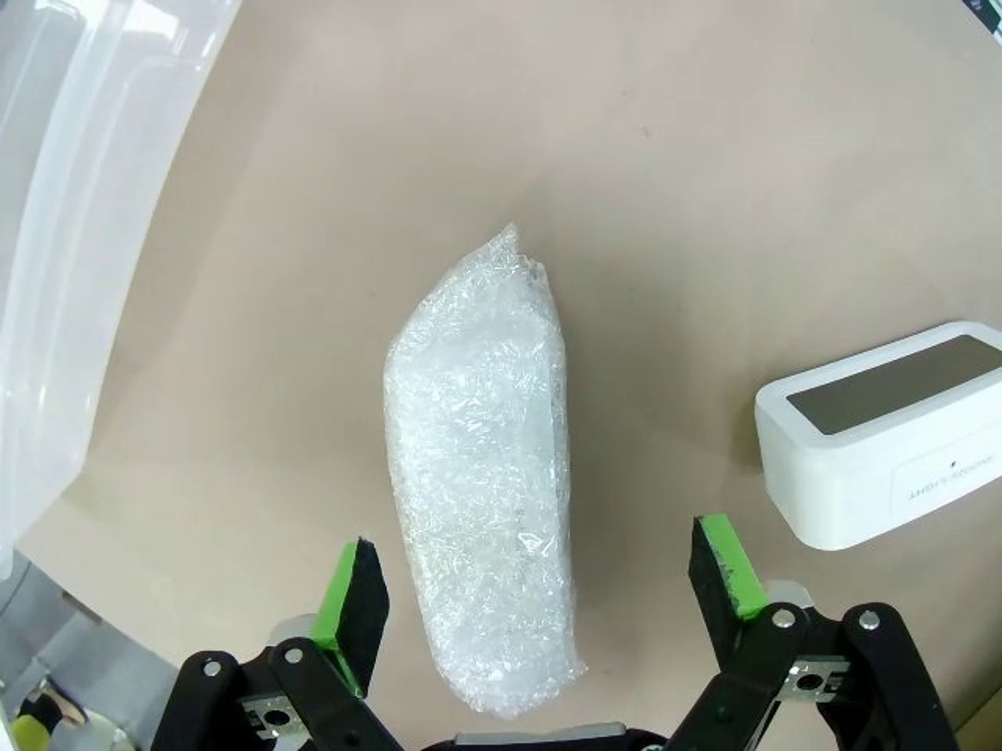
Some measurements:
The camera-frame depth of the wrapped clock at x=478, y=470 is 17.1 centimetres.
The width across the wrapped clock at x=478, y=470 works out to 5.8 centimetres.
